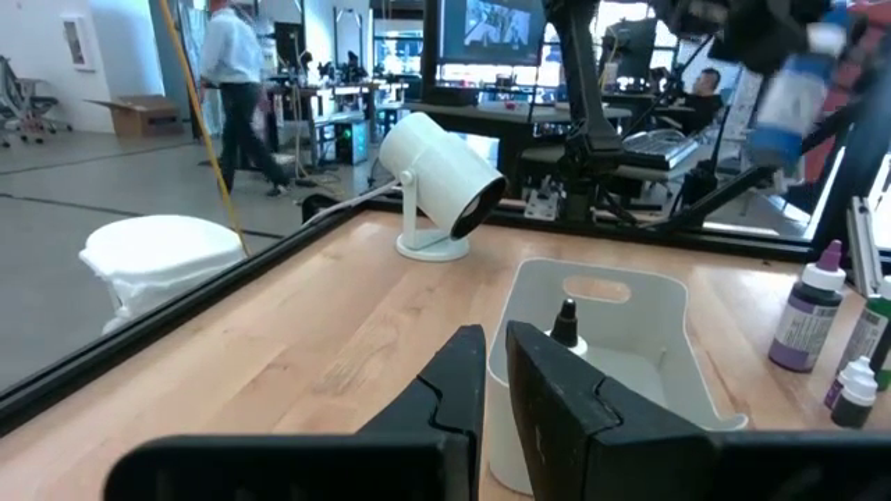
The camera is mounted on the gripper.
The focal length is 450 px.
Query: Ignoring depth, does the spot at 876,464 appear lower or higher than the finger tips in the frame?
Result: Lower.
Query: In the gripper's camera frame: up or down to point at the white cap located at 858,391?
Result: Down.
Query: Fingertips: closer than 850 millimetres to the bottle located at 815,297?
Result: Yes.
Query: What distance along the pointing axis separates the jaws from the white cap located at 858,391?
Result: About 181 millimetres.
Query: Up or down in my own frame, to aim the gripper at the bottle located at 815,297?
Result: Down.
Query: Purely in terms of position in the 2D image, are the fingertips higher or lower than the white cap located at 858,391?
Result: Higher.
